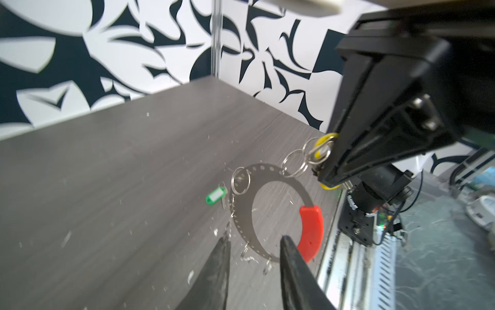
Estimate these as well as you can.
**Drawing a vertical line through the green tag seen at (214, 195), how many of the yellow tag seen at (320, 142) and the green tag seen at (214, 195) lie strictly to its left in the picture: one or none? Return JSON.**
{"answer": "none"}

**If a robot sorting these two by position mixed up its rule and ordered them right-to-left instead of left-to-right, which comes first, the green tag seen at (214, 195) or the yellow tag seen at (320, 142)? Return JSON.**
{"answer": "the yellow tag"}

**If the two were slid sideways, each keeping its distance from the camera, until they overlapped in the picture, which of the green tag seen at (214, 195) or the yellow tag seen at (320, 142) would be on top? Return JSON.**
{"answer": "the yellow tag"}

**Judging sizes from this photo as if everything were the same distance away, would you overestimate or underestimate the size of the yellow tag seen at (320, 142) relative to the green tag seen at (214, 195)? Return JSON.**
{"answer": "overestimate"}

